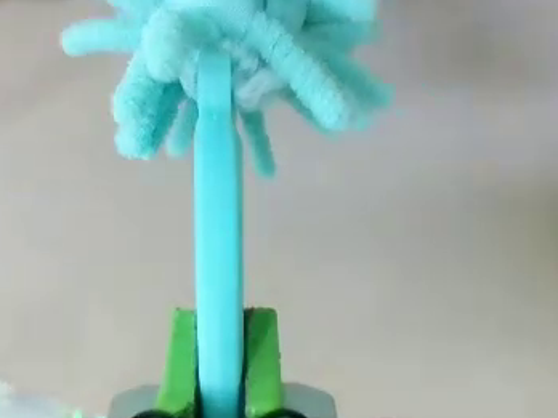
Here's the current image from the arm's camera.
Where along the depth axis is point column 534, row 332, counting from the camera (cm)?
33.9
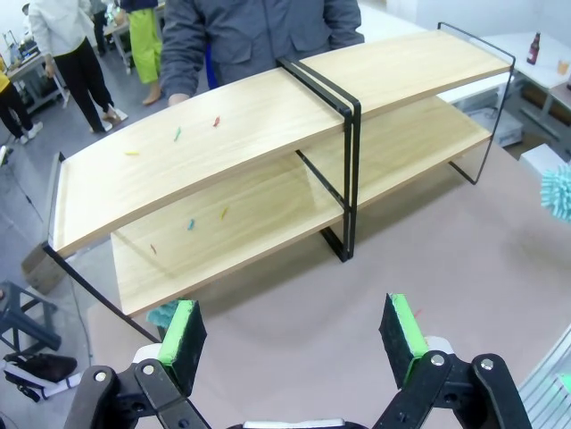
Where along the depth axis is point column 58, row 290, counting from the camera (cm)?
160.5
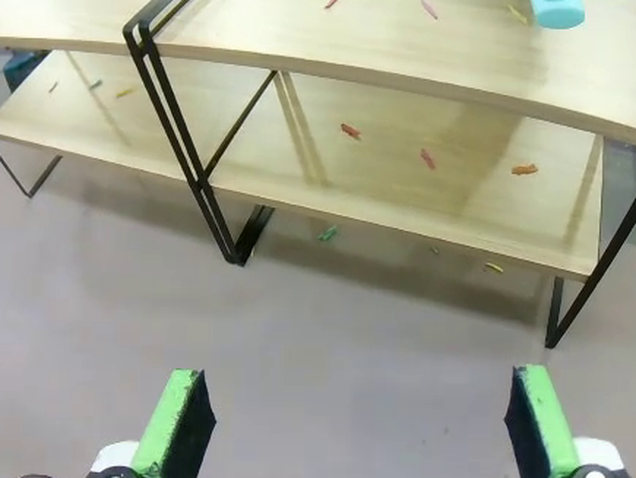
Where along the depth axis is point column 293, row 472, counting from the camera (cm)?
52.4
